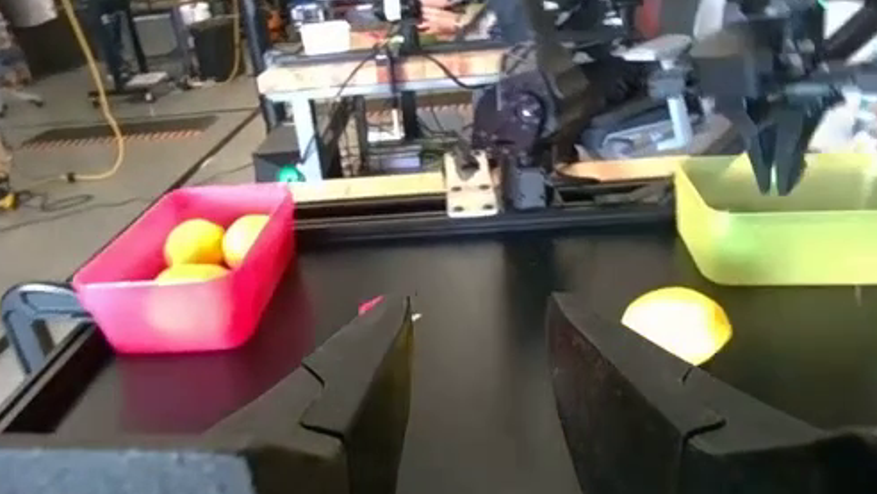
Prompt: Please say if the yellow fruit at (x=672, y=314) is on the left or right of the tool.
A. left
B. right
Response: B. right

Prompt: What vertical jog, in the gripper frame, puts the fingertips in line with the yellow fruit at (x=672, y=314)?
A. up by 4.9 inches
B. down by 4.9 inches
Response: B. down by 4.9 inches

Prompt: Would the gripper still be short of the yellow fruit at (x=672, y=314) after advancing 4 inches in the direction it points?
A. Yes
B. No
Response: A. Yes

